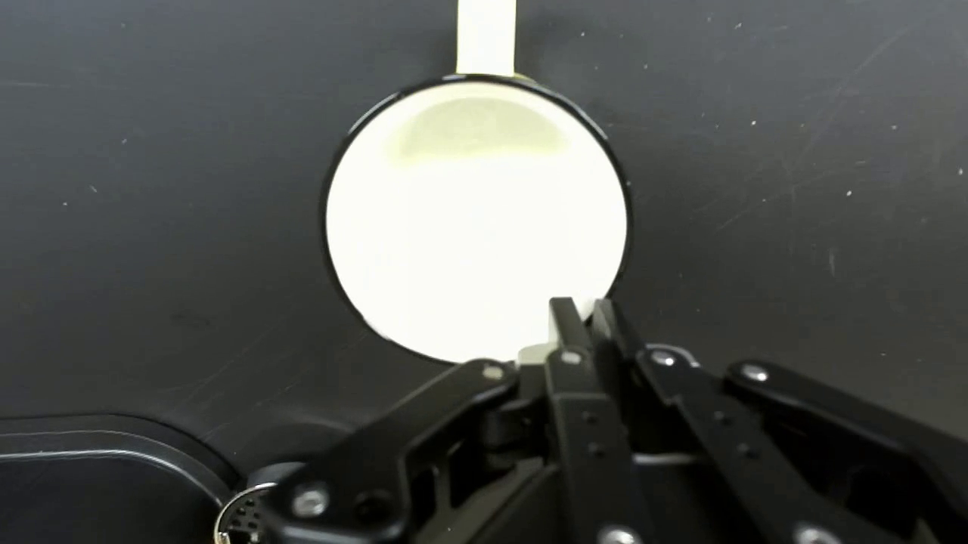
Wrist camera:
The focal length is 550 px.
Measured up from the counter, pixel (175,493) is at 20 millimetres.
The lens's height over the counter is 243 millimetres.
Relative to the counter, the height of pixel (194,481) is 18 millimetres.
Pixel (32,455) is 17 millimetres above the counter.
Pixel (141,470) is 19 millimetres above the counter.
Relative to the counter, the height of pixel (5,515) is 21 millimetres.
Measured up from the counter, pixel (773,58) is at 0 millimetres.
